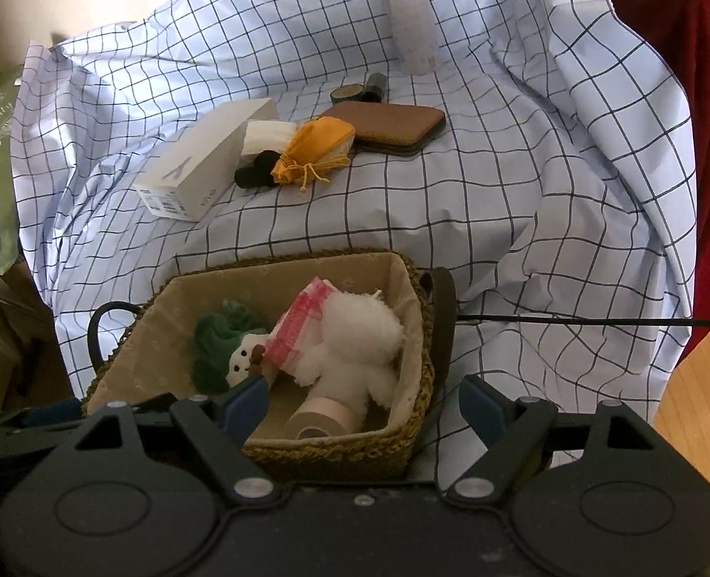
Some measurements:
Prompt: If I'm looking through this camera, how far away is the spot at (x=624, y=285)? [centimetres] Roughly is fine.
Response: 28 cm.

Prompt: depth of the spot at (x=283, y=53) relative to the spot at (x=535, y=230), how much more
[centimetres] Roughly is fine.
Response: 27 cm.

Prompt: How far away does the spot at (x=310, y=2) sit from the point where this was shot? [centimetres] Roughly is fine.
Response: 46 cm.

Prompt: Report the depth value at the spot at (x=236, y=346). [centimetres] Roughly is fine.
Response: 30 cm.

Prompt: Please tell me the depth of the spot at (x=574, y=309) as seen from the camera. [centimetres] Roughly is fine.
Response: 31 cm.

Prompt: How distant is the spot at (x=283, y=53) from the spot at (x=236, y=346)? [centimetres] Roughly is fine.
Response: 49 cm.

